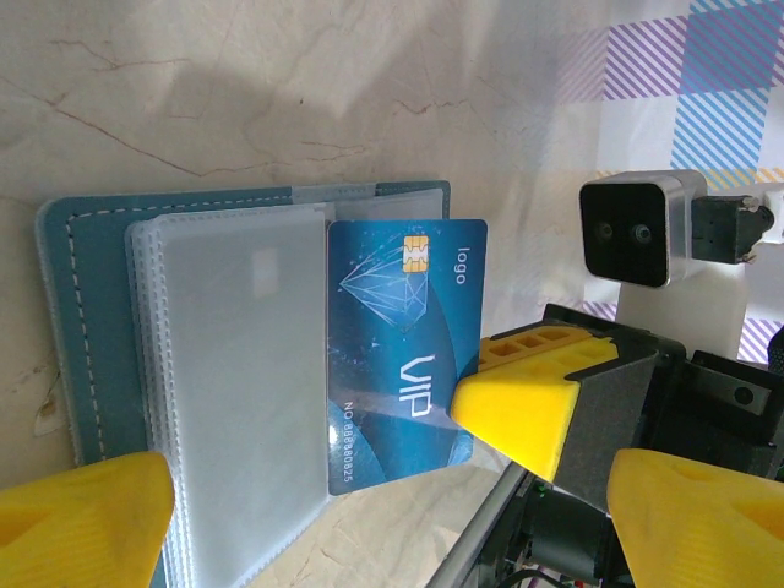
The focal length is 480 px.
lateral delta fingertips to the blue credit card near (397, 349) 0.3 cm right.
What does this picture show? A robotic gripper with yellow fingers is at a blue VIP card lying on an open card holder with clear plastic sleeves.
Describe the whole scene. An open teal card holder with stitched edges and clear plastic sleeves lies on a marble-patterned surface, with a blue VIP card on its right side. Yellow-fingered grippers reach in from the edges, and one touches the card. A small camera-like device and a plaid cloth in blue, purple and white are at the upper right.
tool tip to the holder near (74, 331), in tool frame 5.5 cm left, 3.0 cm up and 0.5 cm forward.
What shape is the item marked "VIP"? It is a rectangle with rounded corners.
